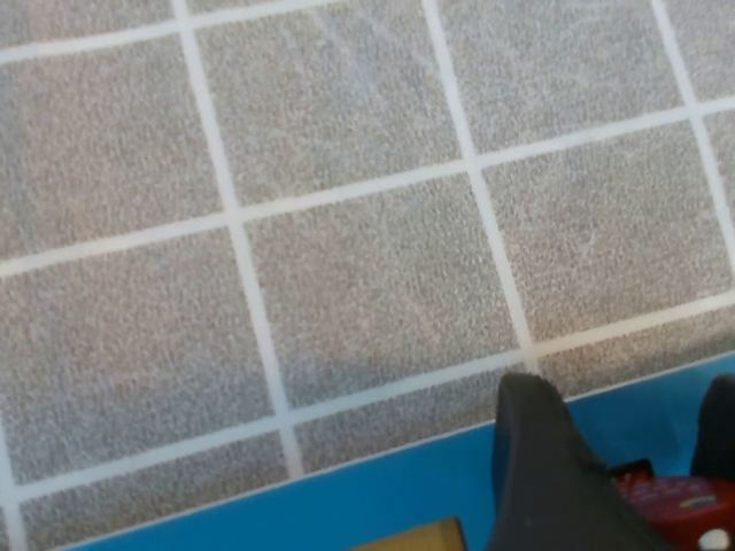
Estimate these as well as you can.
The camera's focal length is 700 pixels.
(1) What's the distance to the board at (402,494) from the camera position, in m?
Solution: roughly 0.119 m
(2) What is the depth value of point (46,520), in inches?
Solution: roughly 4.7 in
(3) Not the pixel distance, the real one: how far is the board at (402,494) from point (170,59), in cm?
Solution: roughly 9.1 cm
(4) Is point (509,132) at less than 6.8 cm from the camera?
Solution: no
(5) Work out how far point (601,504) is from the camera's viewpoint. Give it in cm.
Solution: roughly 7.3 cm
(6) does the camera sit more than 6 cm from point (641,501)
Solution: yes
